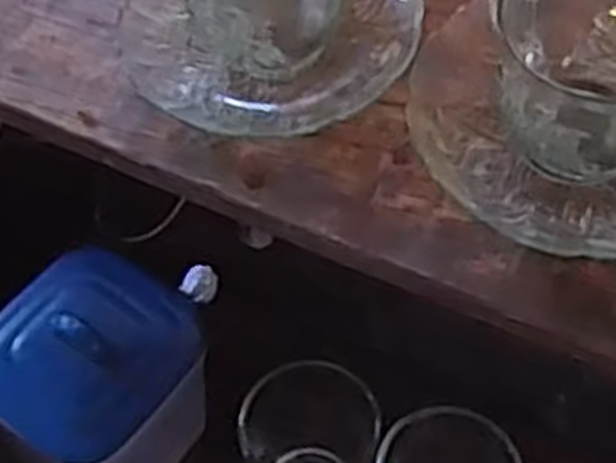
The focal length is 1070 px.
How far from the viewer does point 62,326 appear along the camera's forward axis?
46.7cm

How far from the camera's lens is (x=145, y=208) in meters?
0.621

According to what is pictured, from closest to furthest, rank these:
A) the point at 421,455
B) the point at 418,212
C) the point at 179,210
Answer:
1. the point at 418,212
2. the point at 421,455
3. the point at 179,210

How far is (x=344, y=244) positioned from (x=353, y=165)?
38mm

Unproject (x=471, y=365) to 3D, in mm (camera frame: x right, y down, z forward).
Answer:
(86, 70, 568)

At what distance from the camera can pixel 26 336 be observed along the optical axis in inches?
18.66

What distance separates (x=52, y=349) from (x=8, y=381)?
0.95 inches

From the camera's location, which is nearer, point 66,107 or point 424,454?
point 66,107

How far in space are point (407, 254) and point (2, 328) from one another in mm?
185

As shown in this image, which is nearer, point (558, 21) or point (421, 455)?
point (558, 21)

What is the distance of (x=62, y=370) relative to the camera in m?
0.465

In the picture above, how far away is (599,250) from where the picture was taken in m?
0.415

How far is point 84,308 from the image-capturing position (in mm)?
473

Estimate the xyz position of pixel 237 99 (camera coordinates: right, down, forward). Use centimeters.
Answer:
(-3.1, -5.9, 47.4)

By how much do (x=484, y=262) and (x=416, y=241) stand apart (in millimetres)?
29

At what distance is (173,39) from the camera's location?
0.493 metres

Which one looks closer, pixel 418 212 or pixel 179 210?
pixel 418 212

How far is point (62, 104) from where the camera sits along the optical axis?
48.0 cm

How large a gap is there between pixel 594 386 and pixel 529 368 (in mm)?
34

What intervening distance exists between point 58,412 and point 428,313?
0.208 meters

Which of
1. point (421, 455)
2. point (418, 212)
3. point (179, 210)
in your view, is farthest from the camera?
point (179, 210)

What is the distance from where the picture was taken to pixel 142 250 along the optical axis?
0.616 metres

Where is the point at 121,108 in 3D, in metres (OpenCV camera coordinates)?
(-0.083, -0.055, 0.476)
